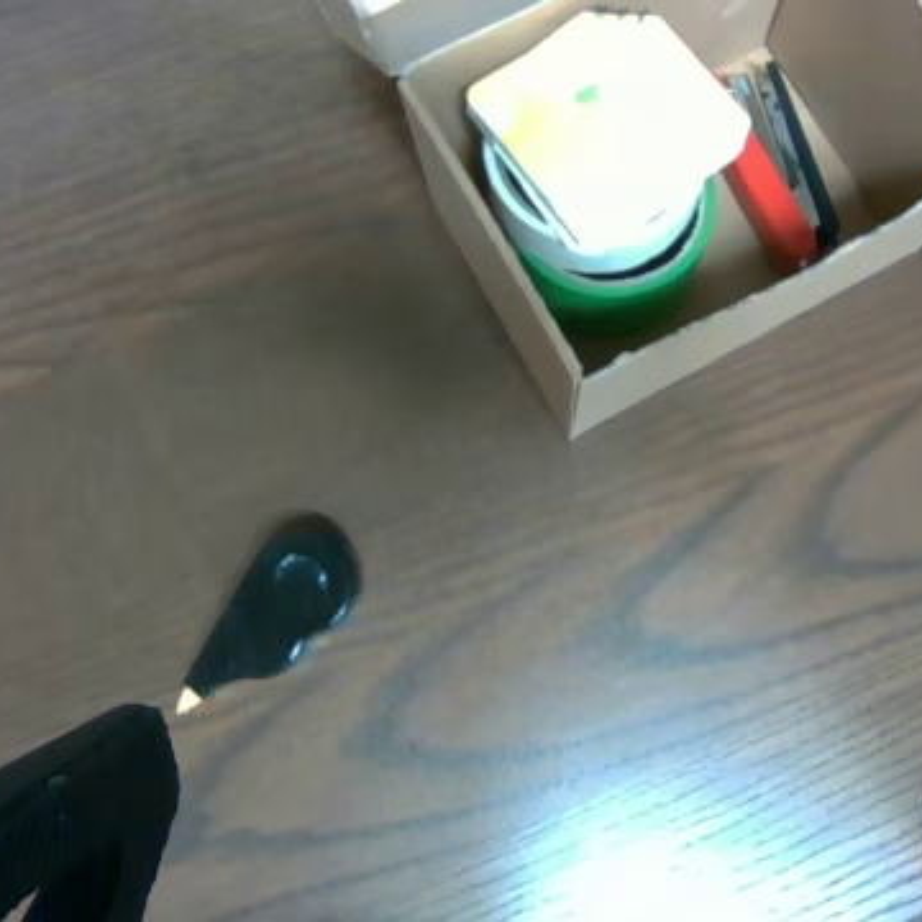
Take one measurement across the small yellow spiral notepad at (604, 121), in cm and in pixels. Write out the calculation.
Physical span ≈ 8.1 cm
Opposite edges: (525, 187), (689, 52)
Span in the image = √((689 − 525)² + (187 − 52)²) = 212 px
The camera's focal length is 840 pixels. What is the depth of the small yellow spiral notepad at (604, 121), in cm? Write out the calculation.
Depth = focal length × physical span ÷ span in the image = 840 × 8.1 ÷ 212 = 32.1 cm
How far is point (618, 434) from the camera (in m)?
0.379
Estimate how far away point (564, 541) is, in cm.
37.0
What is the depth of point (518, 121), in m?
0.308
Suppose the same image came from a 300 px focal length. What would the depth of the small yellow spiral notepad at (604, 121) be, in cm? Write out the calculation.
Depth = focal length × physical span ÷ span in the image = 300 × 8.1 ÷ 212 = 11.5 cm
